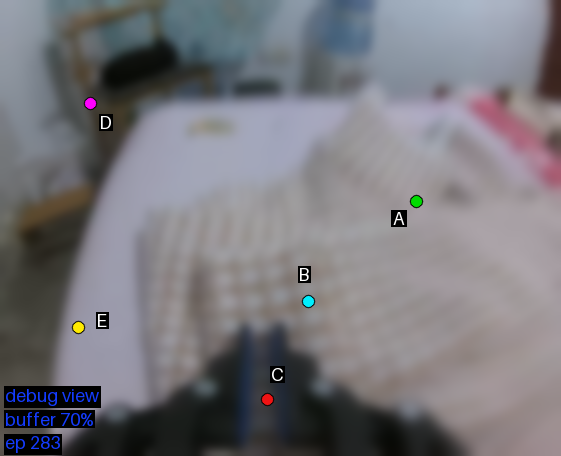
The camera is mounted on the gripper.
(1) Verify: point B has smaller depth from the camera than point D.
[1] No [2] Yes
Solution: [2] Yes
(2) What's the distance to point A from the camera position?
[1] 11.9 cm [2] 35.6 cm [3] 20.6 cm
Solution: [3] 20.6 cm
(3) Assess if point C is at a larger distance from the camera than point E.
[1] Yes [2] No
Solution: [2] No
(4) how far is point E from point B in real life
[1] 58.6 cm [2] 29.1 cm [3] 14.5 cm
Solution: [3] 14.5 cm
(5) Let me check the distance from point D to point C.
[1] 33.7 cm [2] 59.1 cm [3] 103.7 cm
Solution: [3] 103.7 cm
